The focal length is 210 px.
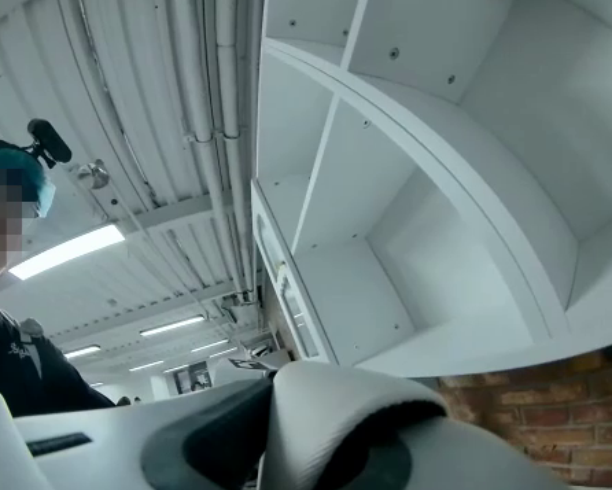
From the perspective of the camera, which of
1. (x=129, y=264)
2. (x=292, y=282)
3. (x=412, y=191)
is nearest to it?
(x=412, y=191)

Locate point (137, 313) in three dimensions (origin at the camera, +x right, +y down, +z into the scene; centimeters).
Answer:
(-285.2, 107.7, 274.5)

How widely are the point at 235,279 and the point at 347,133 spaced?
257.8 cm

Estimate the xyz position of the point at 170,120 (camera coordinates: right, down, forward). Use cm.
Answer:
(-89.1, -89.7, 119.0)

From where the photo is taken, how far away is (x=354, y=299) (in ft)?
1.647

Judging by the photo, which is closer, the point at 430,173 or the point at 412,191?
the point at 430,173

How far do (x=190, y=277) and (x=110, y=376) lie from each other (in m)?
3.543

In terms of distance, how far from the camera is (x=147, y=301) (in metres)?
2.752

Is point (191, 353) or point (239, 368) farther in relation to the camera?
point (191, 353)

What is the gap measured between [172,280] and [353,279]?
2995 millimetres

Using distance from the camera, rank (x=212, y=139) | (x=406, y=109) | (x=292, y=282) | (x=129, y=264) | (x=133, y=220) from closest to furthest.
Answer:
1. (x=406, y=109)
2. (x=292, y=282)
3. (x=212, y=139)
4. (x=133, y=220)
5. (x=129, y=264)

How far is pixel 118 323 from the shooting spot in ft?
8.417

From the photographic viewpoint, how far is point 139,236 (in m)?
1.523

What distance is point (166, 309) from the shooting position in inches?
114.79

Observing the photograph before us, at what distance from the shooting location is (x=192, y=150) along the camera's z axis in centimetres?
144.6

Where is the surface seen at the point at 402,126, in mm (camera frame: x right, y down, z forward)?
(85, -105, 170)

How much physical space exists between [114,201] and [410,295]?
210.2 centimetres

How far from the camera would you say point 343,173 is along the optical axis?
35.0cm

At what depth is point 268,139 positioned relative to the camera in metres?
0.574

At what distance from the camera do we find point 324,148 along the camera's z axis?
0.954 ft

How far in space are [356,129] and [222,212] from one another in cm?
147.1

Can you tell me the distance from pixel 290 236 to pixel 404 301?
1.163ft

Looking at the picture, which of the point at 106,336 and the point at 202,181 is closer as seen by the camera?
the point at 202,181
